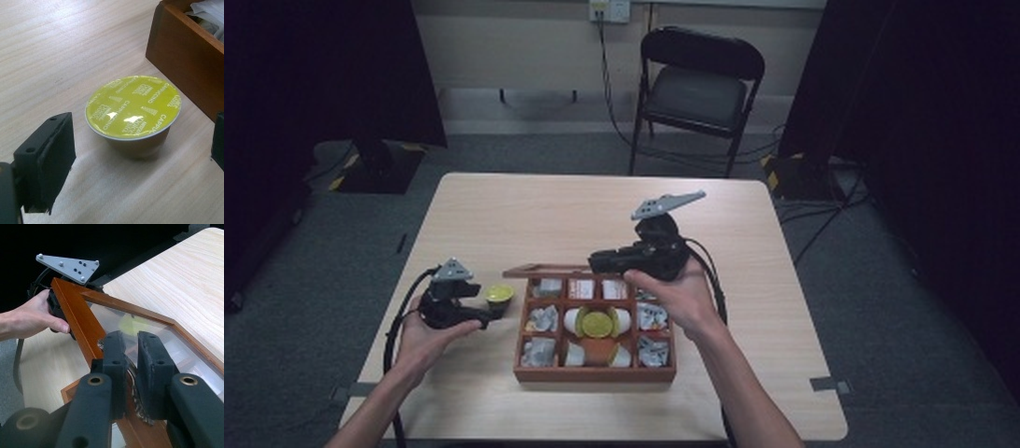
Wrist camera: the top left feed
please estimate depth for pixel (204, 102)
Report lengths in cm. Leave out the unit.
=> 14.5
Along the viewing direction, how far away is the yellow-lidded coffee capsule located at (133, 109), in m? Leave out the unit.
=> 0.109
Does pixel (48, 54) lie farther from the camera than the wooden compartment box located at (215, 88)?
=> Yes.
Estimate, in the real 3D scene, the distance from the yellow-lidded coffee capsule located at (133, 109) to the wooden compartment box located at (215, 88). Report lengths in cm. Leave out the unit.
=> 6.3
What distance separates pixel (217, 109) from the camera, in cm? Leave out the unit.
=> 13.8
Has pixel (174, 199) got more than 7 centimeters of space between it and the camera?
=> Yes.
